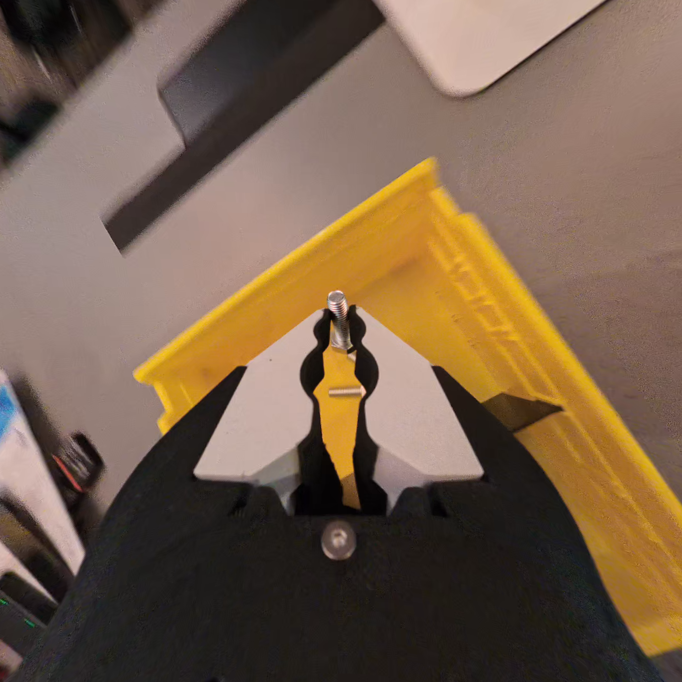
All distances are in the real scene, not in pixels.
The estimated distance from pixel (450, 16) to pixel (282, 379) is 0.325 m.
The camera is separated from pixel (490, 265) by 0.139 m.
The distance between the lens and pixel (282, 379) is 0.089 m.
The distance separating pixel (490, 265) and pixel (431, 332) is roughly 0.102 m.
The z-distance from the camera to pixel (26, 182) is 0.349 m.
Between pixel (431, 332) and pixel (1, 168), the one more in the foreground is pixel (431, 332).
The camera sees pixel (450, 16) at a depth of 0.230 m.
